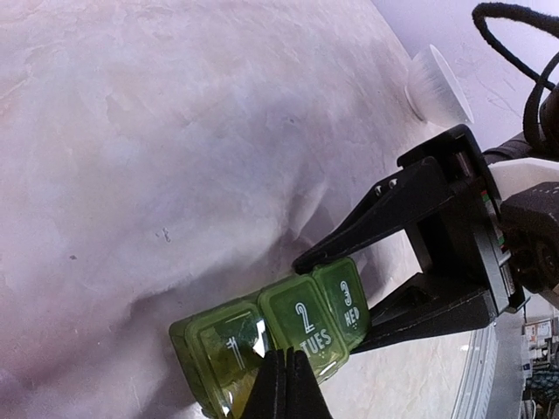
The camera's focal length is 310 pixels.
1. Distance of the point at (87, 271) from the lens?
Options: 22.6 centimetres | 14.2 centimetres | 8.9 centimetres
8.9 centimetres
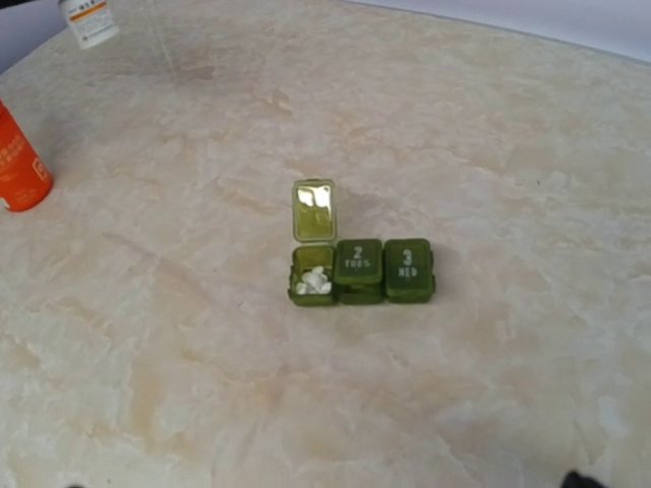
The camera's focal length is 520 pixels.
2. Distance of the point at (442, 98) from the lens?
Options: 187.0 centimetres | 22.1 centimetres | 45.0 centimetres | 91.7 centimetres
45.0 centimetres
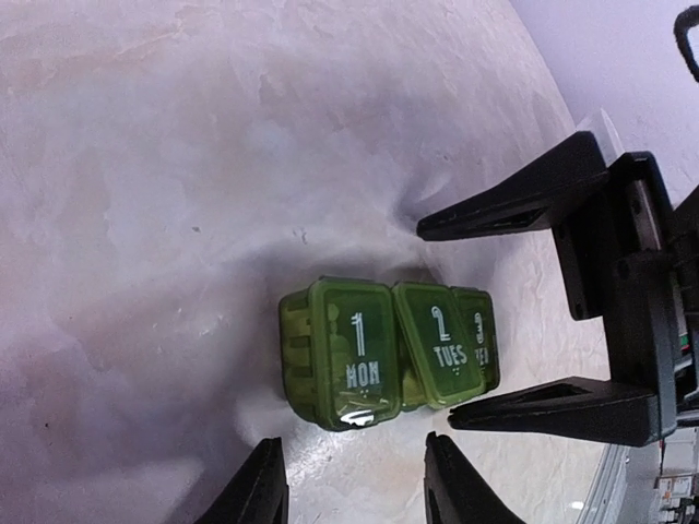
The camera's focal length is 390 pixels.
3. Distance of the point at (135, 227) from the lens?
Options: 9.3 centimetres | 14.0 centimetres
9.3 centimetres
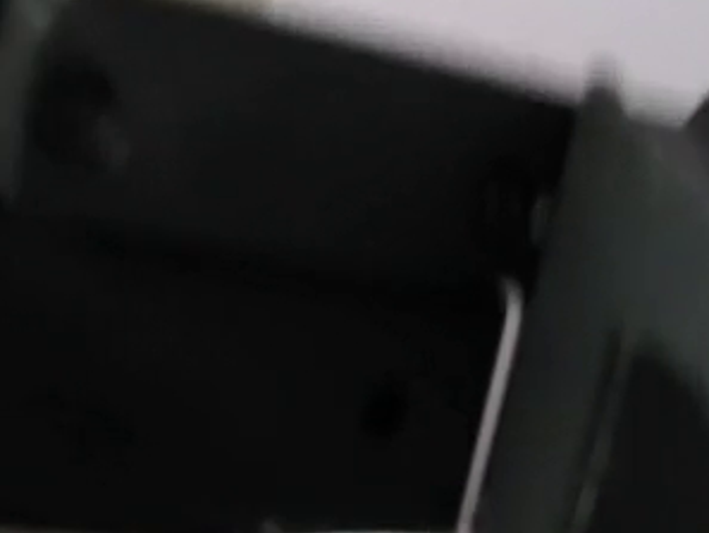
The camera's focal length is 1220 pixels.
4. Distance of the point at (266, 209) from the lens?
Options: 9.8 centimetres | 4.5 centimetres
9.8 centimetres
